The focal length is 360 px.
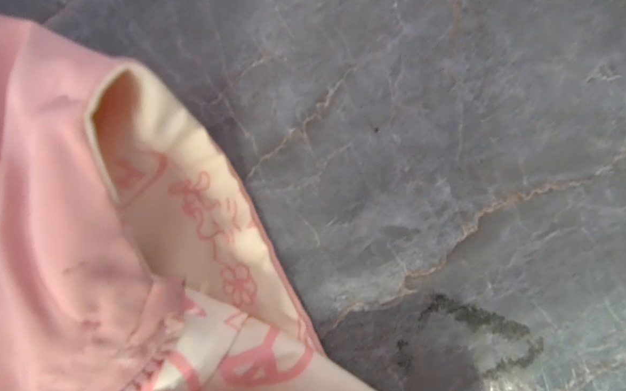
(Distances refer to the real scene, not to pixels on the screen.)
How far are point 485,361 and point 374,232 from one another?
0.183ft

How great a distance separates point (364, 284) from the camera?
4.59 inches

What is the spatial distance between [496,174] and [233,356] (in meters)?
0.097

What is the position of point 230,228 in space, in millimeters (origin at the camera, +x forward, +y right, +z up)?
(122, -25, -10)

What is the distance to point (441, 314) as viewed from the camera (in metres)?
0.111

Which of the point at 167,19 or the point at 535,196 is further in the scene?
the point at 167,19

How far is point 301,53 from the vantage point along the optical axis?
0.371ft

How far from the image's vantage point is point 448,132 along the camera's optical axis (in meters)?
0.104

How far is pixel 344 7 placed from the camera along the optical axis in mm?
108

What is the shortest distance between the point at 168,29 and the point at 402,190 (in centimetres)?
8.6

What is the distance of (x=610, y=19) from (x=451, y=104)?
48 mm

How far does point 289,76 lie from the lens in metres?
0.115

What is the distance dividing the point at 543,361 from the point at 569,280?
0.027 metres

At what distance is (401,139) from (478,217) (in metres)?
0.033

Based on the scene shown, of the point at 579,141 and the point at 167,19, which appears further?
the point at 167,19

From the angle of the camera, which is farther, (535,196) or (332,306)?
(332,306)

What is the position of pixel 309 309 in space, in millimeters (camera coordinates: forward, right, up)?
(123, 0, -37)

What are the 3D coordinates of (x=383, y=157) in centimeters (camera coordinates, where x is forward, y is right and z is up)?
(11.0, 2.3, 1.1)

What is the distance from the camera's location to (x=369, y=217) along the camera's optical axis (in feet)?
0.373

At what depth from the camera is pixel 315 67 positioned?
11.3 cm

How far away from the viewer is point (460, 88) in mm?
102
